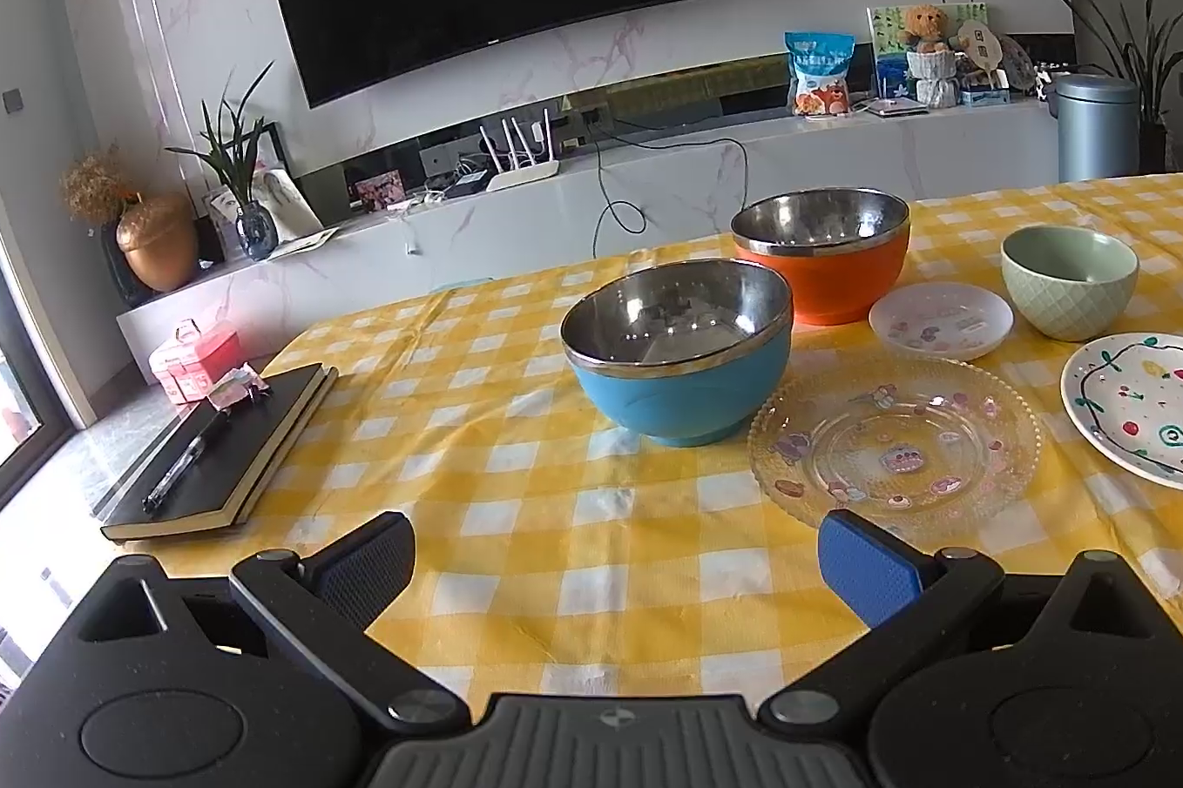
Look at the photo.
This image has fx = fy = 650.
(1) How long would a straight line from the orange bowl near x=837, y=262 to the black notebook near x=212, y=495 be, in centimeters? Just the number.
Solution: 45
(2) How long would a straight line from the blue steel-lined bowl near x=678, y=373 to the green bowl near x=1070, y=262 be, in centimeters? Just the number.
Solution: 31
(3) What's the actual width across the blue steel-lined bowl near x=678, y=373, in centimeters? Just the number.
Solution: 11
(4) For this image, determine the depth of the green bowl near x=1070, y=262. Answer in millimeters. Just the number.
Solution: 378
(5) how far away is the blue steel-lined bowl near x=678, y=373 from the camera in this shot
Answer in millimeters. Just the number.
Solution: 309
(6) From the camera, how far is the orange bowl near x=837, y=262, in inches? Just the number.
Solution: 16
